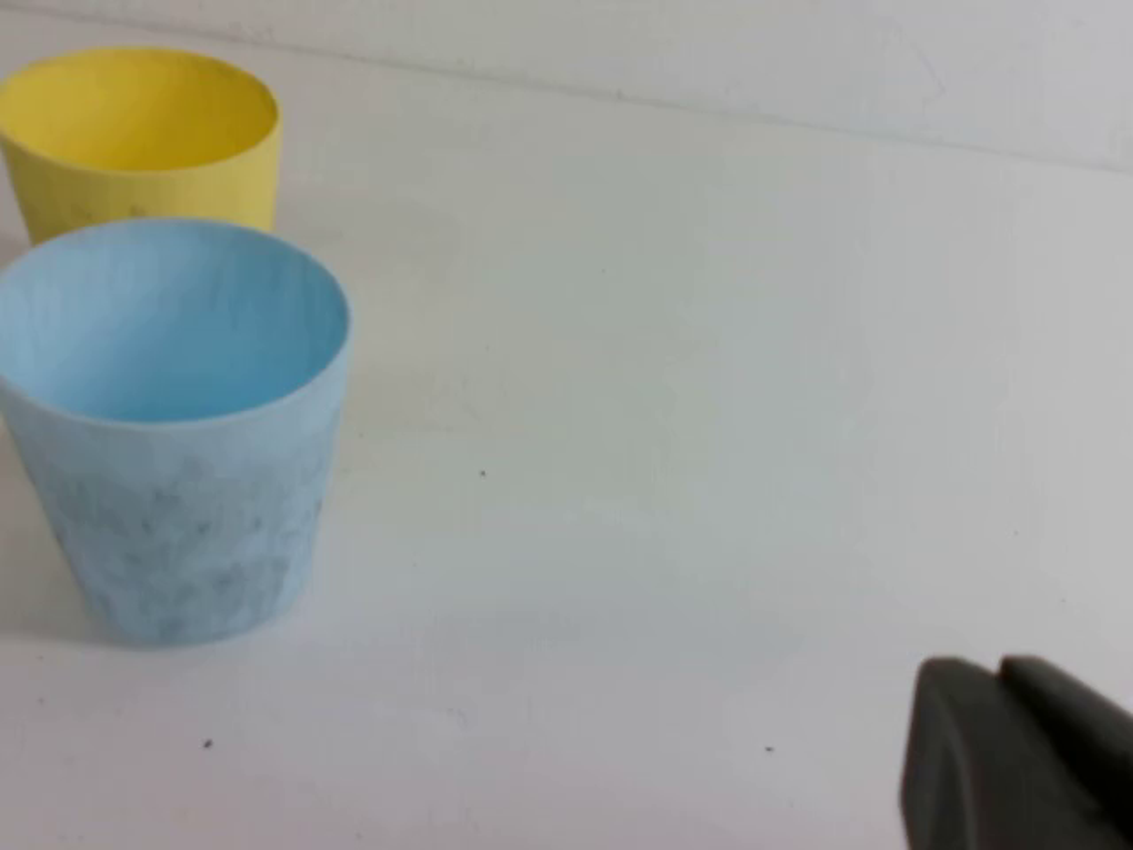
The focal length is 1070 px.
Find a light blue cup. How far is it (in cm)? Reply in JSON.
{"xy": [170, 427], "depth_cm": 21.3}
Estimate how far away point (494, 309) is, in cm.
41.4
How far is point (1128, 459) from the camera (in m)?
0.409
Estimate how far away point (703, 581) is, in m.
0.327
